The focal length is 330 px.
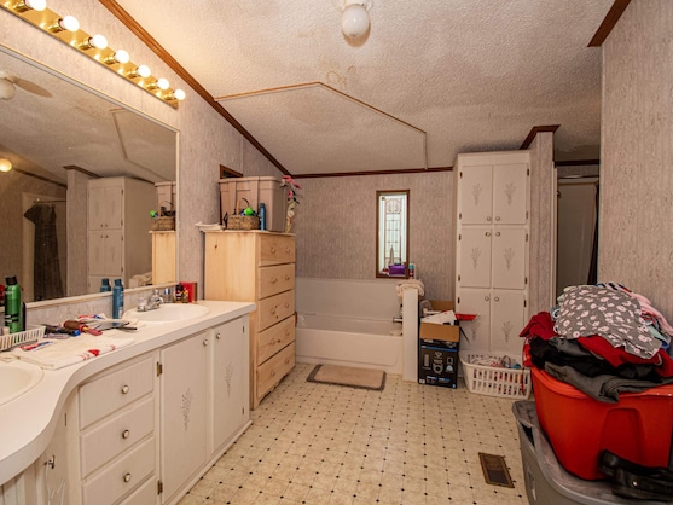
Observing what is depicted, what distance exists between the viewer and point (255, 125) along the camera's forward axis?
3.12 meters

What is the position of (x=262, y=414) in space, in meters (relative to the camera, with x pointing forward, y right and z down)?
(2.49, -0.56, 1.22)

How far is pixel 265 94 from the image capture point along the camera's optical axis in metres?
2.65

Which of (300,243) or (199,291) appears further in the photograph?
(300,243)

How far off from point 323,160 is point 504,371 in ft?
9.26

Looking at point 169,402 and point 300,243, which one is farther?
point 300,243

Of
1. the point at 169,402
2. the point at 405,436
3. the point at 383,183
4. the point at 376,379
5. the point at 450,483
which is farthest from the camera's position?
the point at 383,183

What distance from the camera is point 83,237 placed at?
1704 mm

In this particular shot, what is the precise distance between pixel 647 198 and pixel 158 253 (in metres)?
2.65

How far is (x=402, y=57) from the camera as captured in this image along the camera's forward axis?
214cm

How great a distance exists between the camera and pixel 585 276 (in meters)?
3.61

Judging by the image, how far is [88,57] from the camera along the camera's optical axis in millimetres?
1733

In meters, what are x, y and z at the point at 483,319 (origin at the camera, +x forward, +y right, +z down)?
(3.29, 1.43, 0.65)

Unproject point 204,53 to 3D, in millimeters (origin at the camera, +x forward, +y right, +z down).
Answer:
(2196, -879, -1321)

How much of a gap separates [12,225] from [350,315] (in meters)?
3.37

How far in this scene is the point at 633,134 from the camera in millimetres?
1545

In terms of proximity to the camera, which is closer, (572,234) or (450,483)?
(450,483)

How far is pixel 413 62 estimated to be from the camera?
218cm

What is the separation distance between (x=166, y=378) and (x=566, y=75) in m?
2.97

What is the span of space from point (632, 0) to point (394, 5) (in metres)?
1.08

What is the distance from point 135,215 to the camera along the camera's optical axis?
6.67ft

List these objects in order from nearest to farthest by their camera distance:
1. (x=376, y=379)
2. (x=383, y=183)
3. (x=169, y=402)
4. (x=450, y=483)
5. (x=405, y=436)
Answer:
(x=169, y=402)
(x=450, y=483)
(x=405, y=436)
(x=376, y=379)
(x=383, y=183)

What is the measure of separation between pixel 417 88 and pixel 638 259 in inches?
67.6
